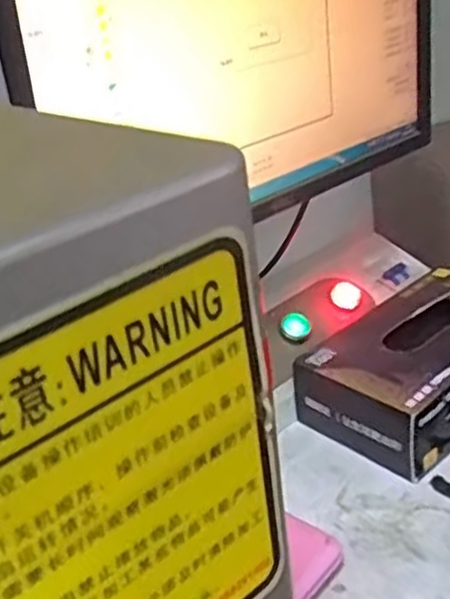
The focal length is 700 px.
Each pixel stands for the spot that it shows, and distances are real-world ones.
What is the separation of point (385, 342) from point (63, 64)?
1.193 feet

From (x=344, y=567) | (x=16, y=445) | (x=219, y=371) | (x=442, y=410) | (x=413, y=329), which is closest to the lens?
(x=16, y=445)

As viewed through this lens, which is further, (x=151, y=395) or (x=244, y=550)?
(x=244, y=550)

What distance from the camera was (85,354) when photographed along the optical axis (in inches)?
3.45

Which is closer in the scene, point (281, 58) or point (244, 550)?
point (244, 550)

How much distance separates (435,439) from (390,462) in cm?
4.2

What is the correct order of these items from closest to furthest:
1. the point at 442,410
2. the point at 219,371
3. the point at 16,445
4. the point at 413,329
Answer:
the point at 16,445
the point at 219,371
the point at 442,410
the point at 413,329

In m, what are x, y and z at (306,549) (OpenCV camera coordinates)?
(0.054, 0.169, 0.500)

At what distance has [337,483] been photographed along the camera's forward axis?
0.578 metres

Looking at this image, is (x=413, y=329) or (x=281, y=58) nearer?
(x=281, y=58)

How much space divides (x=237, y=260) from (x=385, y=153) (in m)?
0.574

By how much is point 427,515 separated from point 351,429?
0.283 ft

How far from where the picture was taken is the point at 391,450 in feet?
1.880

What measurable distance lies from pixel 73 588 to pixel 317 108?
1.733ft

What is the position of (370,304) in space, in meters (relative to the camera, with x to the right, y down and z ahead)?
(0.146, 0.005, 0.725)

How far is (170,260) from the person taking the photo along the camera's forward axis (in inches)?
3.59

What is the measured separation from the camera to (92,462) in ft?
0.305

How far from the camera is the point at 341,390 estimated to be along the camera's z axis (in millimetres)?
588

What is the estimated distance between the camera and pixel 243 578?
124mm

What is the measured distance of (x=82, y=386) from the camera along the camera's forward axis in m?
0.089

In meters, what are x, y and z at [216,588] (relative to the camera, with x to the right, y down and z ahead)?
(-0.002, 0.047, 0.119)

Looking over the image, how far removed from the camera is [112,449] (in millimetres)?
95
